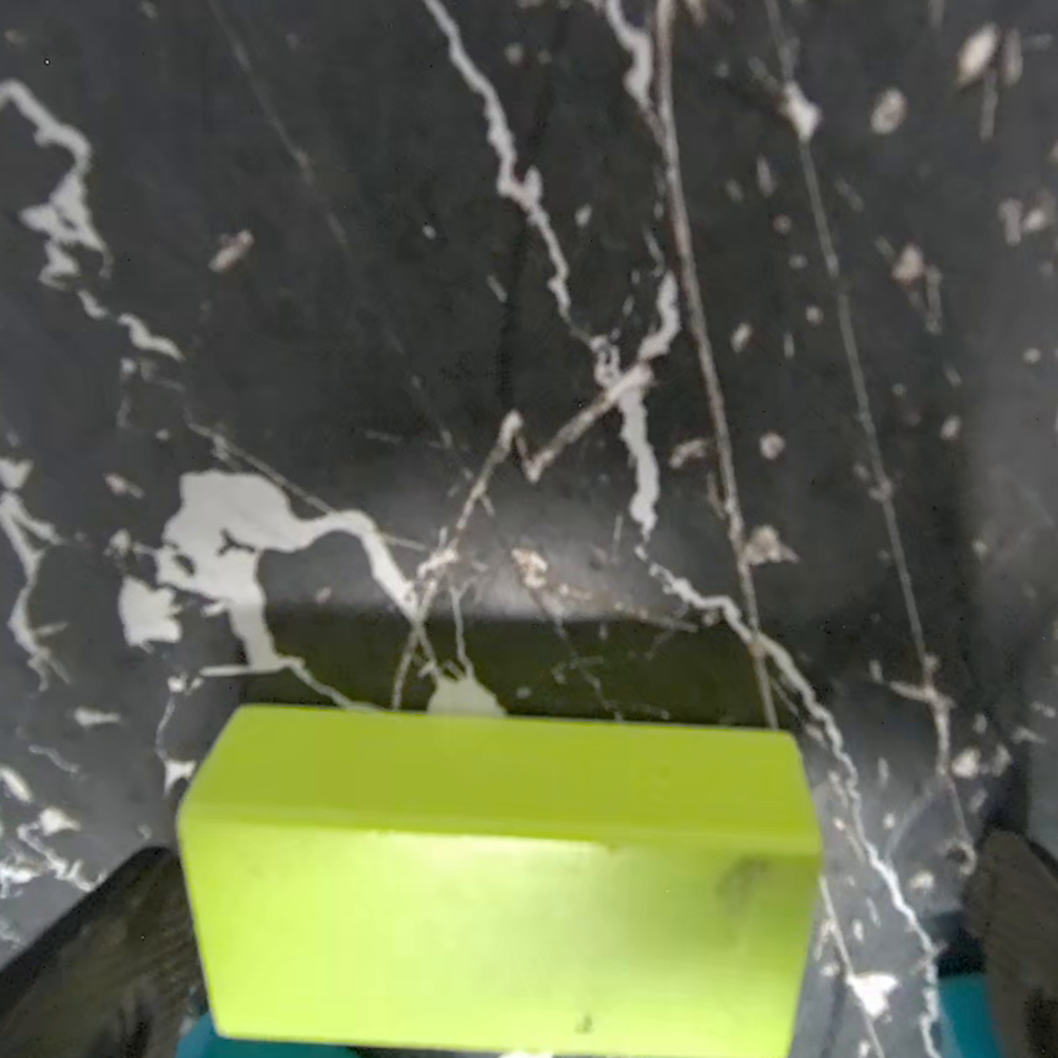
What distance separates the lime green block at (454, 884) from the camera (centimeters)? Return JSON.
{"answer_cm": 7.8}
